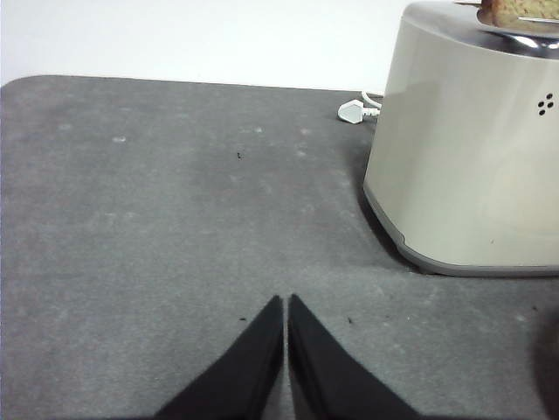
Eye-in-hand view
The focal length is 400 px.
In camera coordinates, the white plug @ (353,110) has a depth of 60.1cm.
Measured from the camera, the point at (327,90) is 73.1cm away.
The point at (58,38) appears at a camera distance of 63.1cm.
Going straight from the white plug @ (353,110) to the point at (186,153) covers 27.0cm.
Along the camera's viewing axis, the point at (186,153) is 46.7cm out.
